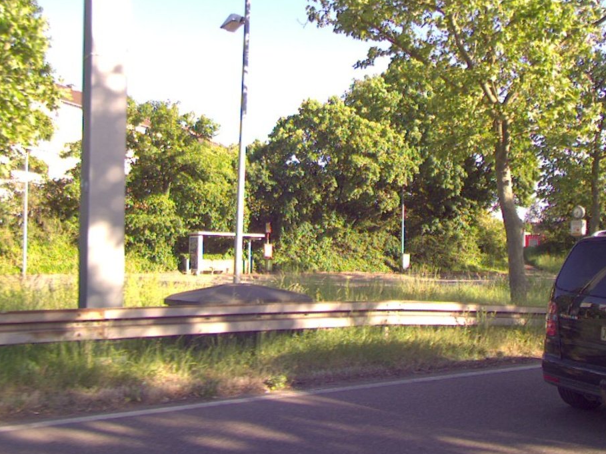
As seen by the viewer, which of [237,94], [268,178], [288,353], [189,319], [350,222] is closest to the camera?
[189,319]

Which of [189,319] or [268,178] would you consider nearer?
[189,319]

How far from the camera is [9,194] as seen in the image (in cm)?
3492

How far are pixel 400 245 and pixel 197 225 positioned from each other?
47.3ft

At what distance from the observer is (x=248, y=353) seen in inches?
304

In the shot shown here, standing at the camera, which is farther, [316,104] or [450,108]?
[316,104]

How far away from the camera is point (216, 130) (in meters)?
36.4

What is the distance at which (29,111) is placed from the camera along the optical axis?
31.2 ft

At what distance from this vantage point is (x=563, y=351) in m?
4.63

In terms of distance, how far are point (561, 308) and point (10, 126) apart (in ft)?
24.1

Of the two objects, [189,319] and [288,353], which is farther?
[288,353]

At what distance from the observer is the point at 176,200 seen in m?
38.1

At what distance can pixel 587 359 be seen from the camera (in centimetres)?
465

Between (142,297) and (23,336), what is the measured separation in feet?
11.6

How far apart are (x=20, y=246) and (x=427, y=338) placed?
2960 centimetres

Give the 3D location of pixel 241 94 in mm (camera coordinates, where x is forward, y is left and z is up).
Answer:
(13619, 1291, 2641)

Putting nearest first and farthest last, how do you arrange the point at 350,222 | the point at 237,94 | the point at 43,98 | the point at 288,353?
the point at 288,353 → the point at 43,98 → the point at 237,94 → the point at 350,222

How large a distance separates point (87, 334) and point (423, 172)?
1515 inches

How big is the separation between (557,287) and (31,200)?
113 ft

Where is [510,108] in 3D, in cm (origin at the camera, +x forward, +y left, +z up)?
(1333, -410, 227)

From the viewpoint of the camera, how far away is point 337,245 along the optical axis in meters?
45.0

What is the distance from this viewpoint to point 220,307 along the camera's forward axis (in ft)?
24.0

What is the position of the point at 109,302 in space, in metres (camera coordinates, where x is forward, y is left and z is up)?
(7.14, 2.15, -0.80)
